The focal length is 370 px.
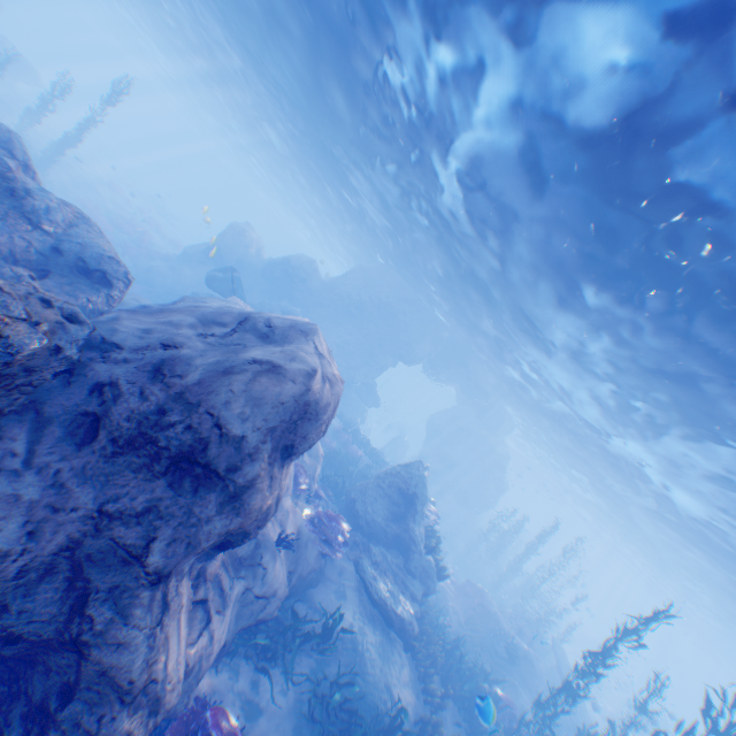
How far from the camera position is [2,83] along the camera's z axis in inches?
1168

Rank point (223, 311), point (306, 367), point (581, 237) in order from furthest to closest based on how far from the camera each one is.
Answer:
point (581, 237) > point (223, 311) > point (306, 367)

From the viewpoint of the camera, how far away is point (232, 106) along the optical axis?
3098 centimetres

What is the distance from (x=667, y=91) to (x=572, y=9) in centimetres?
216

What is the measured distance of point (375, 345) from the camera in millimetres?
31188

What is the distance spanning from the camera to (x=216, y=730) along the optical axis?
5.51 meters

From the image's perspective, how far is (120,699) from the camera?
4086 millimetres

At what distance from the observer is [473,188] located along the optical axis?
12602 mm

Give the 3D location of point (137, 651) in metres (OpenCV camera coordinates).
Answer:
(-2.59, 3.19, 4.14)

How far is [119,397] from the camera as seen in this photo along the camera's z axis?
15.3 feet

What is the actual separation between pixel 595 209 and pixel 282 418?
9.16 m

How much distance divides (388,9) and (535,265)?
8638mm

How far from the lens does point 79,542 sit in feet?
14.0

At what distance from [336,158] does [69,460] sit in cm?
2103

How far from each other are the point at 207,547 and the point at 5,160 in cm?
806

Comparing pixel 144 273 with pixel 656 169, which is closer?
pixel 656 169

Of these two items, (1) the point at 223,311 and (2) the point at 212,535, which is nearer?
(2) the point at 212,535

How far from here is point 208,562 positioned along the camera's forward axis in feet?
20.4

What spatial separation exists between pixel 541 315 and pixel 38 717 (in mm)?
17190

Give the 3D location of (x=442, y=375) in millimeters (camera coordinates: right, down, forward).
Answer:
(7231, 729, 35875)

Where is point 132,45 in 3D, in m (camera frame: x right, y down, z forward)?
(-31.67, -43.44, 49.56)

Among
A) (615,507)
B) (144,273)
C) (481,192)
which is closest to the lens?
(481,192)
